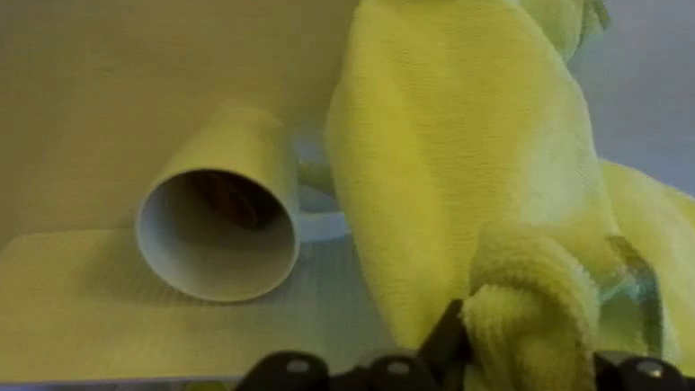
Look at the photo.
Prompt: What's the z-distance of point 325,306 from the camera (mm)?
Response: Roughly 349 millimeters.

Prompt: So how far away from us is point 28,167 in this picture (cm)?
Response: Roughly 43.6 centimeters.

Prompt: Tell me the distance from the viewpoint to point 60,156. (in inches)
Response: Roughly 17.0 inches.

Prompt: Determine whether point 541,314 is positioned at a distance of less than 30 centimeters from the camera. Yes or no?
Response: Yes.

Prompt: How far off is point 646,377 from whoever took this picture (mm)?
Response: Roughly 118 millimeters.

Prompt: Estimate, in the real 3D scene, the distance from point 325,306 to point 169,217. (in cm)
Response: Roughly 10.1 centimeters.

